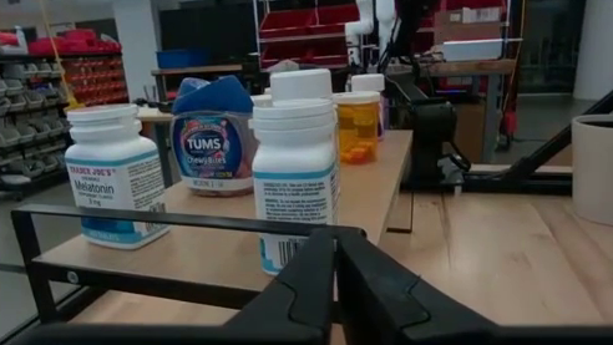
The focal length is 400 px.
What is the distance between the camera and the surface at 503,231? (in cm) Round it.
The camera is 57 cm from the surface at 503,231.

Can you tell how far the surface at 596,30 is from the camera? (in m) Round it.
Close to 4.27 m.

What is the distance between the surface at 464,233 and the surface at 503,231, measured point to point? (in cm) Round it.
About 6 cm apart.

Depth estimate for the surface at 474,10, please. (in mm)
Estimated at 3442 mm.

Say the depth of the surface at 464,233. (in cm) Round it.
Roughly 57 cm from the viewpoint.

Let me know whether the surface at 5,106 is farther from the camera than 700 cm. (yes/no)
No

